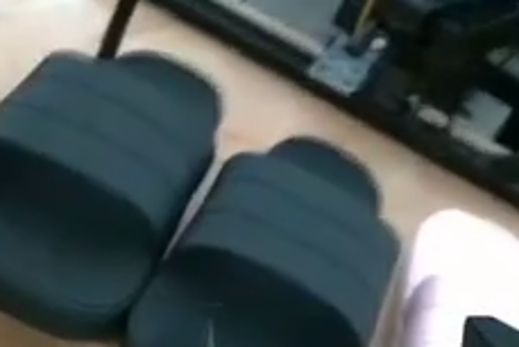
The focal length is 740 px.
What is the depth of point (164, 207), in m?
0.302
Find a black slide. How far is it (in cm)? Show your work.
Location: (275, 275)
Edge pixels: (184, 229), (368, 344)
Size in the image = √((368 − 184)² + (344 − 229)²) = 217 px
Physical size ≈ 8.7 cm
Depth = focal length × physical size ÷ size in the image = 740 × 8.7 ÷ 217 = 29.7 cm
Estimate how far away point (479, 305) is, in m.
0.354
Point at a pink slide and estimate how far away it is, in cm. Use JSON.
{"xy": [477, 275], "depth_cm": 38.1}
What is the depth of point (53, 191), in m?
0.293
